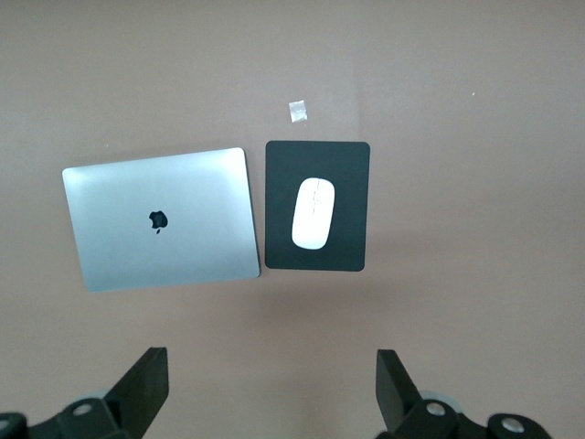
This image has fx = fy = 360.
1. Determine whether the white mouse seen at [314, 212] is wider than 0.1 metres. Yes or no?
No
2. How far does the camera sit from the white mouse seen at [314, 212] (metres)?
Approx. 0.566 metres
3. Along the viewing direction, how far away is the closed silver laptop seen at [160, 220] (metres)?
Approx. 0.572 metres
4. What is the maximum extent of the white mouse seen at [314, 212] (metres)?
Approx. 0.114 metres
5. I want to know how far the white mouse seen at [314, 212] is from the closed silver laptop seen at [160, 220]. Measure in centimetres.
Approx. 25.0 centimetres
